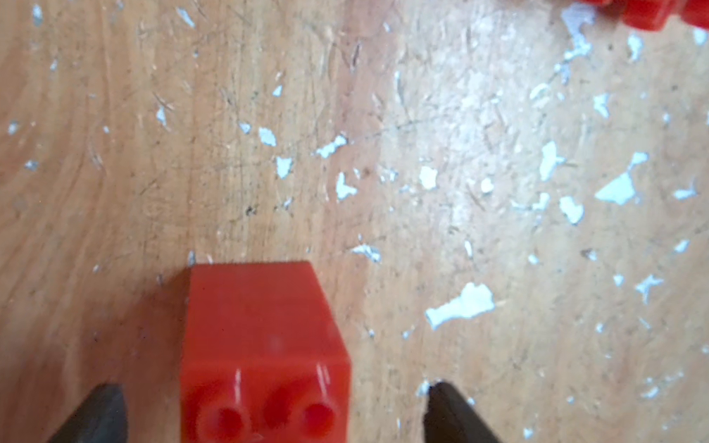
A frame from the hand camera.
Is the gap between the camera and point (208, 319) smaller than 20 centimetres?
Yes
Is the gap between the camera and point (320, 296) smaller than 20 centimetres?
Yes
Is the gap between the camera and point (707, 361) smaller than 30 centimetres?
Yes
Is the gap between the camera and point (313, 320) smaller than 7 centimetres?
No
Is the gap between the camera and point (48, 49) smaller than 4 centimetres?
No
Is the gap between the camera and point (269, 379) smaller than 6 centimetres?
No
